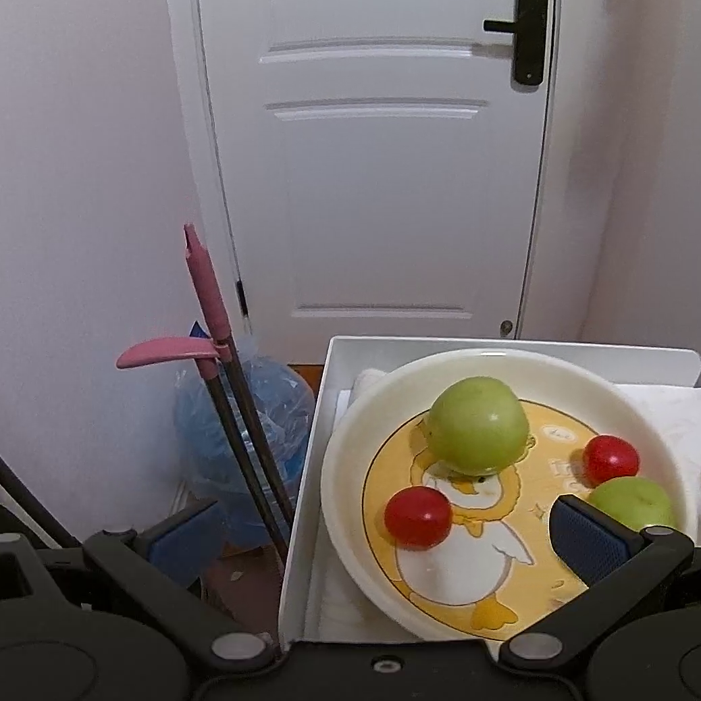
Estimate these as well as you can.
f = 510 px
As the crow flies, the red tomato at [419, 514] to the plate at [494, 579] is 2.0 in.
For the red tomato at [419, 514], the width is 1.3 in.
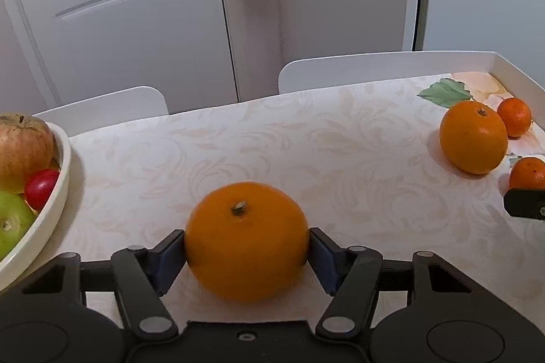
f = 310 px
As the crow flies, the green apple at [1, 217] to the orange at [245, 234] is 6.1 in.
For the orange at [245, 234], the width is 2.1 in.
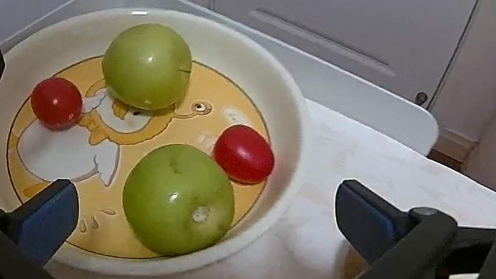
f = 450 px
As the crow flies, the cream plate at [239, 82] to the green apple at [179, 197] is 5.2 in.
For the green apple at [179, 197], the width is 2.0 in.
